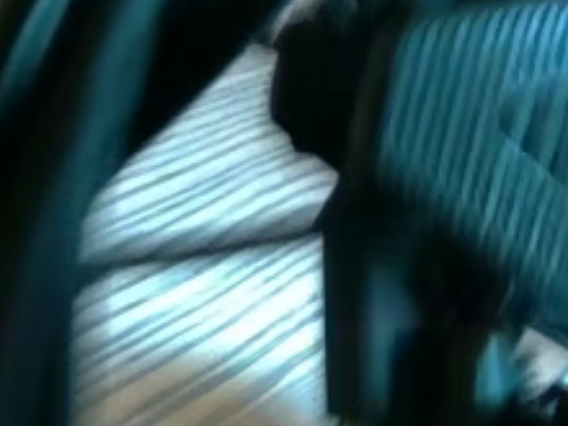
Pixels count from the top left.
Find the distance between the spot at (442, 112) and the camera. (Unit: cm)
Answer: Maybe 8.7 centimeters.
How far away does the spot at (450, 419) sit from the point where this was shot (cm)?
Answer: About 10.6 centimeters from the camera.
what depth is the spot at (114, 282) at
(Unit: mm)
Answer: Estimated at 319 millimeters.
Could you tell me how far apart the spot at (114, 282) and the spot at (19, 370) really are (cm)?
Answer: I get 22.9 centimeters.
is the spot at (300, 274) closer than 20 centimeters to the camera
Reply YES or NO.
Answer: NO
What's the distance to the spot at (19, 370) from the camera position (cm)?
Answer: Estimated at 9.3 centimeters.
